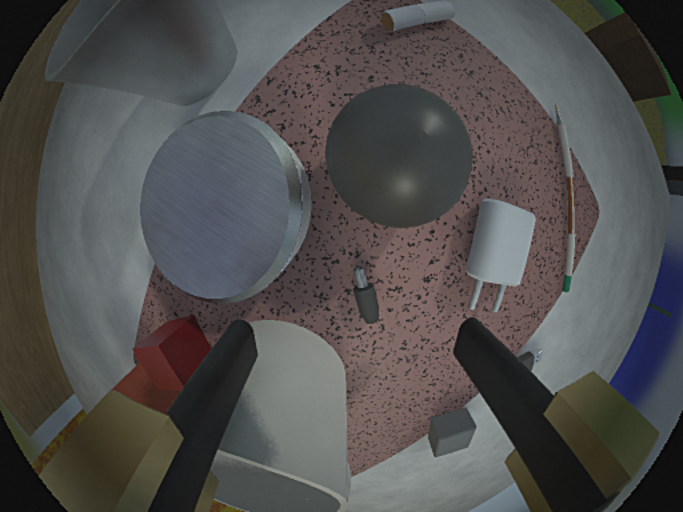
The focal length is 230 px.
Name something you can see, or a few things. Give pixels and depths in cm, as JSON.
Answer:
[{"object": "ball", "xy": [399, 155], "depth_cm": 5.8}, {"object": "block", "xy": [172, 352], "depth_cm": 9.9}, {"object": "can", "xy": [224, 207], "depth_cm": 8.1}, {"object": "mug", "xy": [287, 428], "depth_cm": 6.3}, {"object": "plug", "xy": [366, 296], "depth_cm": 11.4}, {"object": "pen", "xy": [568, 202], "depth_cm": 10.8}]

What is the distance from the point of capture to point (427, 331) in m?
0.131

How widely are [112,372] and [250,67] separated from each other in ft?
1.082

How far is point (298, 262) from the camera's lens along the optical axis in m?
0.121

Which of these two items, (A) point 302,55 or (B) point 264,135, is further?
(A) point 302,55

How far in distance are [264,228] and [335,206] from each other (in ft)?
0.144

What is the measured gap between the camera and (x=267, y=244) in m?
0.084

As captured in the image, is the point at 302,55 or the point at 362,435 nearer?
the point at 302,55

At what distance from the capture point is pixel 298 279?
12.3 cm

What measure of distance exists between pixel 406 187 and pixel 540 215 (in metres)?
0.127

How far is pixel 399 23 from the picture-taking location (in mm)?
81

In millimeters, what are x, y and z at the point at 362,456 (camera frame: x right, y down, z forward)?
(20, 190, 163)

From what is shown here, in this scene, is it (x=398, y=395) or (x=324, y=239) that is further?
(x=398, y=395)

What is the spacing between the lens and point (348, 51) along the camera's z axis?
95mm

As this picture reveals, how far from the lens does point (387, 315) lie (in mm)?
128

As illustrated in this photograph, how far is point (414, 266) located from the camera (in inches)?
4.79

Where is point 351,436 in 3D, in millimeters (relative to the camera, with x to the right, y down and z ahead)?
(8, 151, 154)

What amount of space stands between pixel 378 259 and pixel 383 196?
5.8cm
